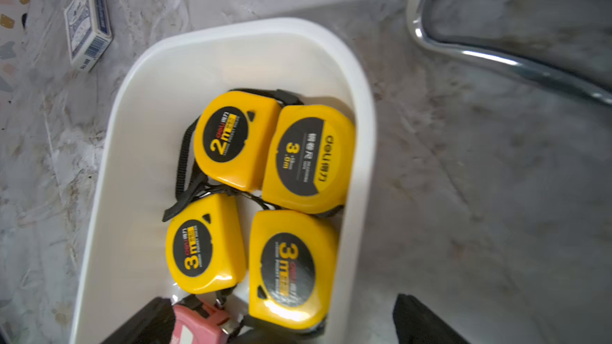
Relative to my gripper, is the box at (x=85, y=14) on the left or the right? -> From what I can see, left.
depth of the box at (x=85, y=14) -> Around 294 mm.
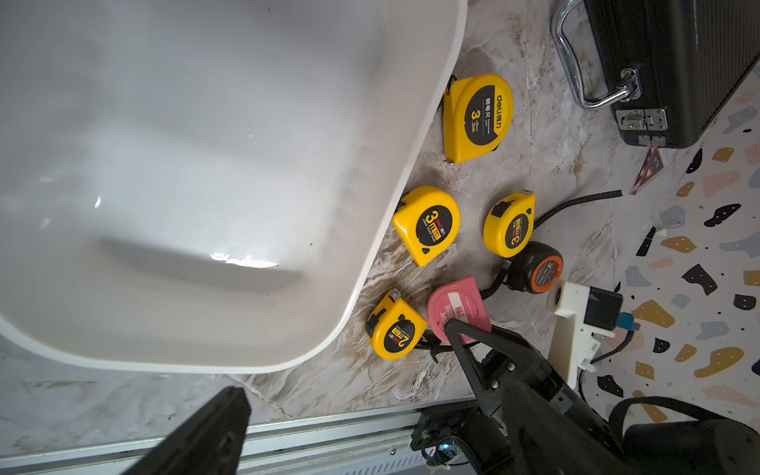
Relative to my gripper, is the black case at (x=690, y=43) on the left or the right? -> From what I can see, right.
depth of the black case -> Around 212 mm.
